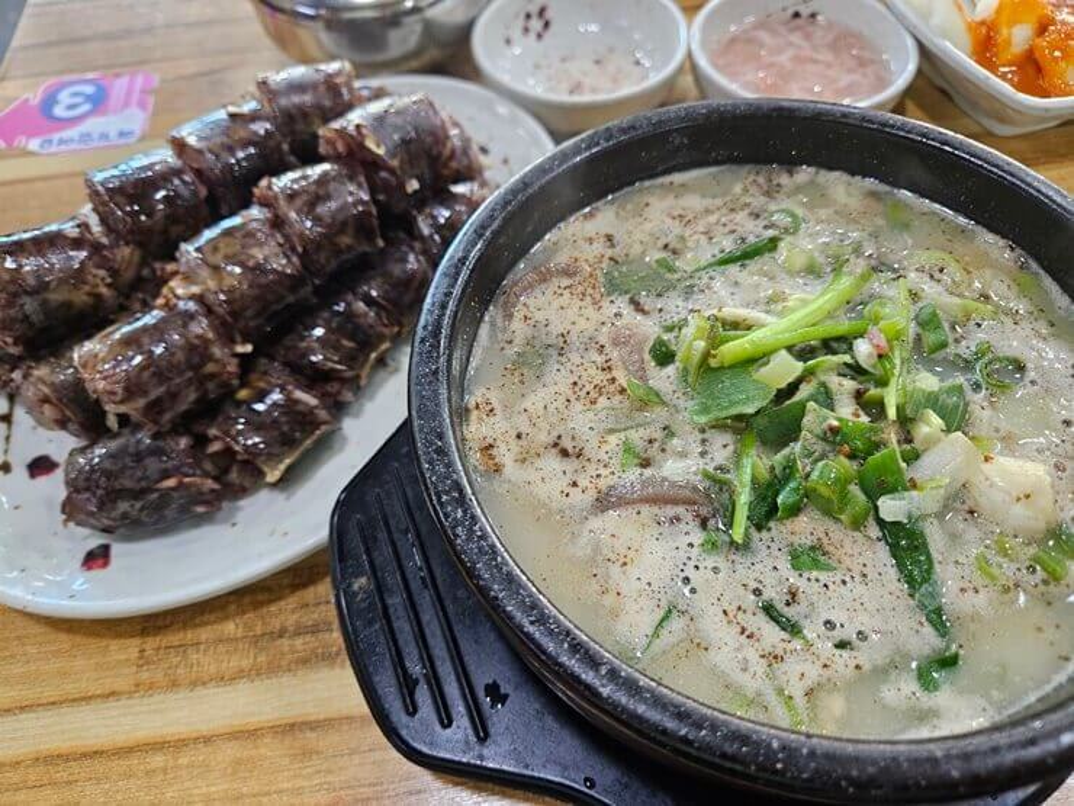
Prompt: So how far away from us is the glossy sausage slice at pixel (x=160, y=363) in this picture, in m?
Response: 0.365 metres.

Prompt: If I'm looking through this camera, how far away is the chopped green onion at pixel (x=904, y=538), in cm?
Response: 29.2 centimetres.

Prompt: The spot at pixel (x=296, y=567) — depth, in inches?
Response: 14.6 inches.

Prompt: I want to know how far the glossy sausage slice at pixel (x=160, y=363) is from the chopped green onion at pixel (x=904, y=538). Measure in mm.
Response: 199 millimetres.

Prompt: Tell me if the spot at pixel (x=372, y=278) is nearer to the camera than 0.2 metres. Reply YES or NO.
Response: NO.

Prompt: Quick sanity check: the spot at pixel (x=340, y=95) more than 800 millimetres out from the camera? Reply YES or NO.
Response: NO.

